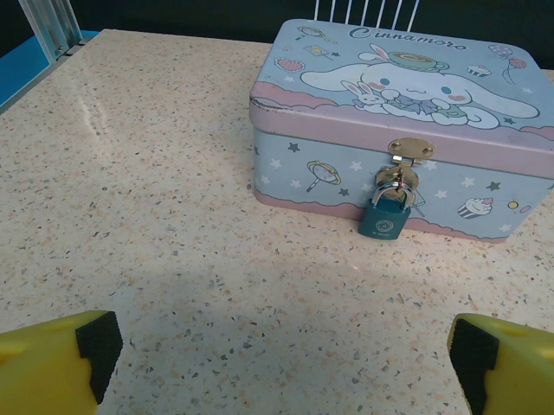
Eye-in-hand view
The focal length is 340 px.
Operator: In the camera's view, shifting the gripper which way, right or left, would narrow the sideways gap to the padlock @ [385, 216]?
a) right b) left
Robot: a
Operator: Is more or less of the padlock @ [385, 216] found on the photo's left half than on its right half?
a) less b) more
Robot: a
